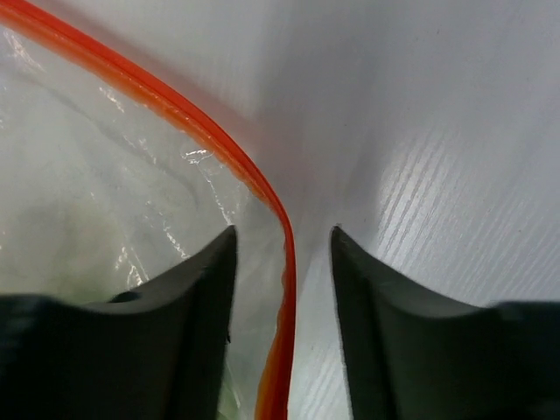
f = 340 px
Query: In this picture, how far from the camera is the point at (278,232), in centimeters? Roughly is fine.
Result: 17 centimeters.
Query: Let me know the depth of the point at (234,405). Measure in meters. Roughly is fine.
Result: 0.21 meters.
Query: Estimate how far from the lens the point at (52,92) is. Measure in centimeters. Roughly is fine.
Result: 15 centimeters.
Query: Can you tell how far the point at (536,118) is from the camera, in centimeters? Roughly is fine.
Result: 13 centimeters.
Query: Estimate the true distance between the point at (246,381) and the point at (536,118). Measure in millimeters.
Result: 199 millimeters.
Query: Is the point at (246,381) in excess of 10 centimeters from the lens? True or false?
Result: True.
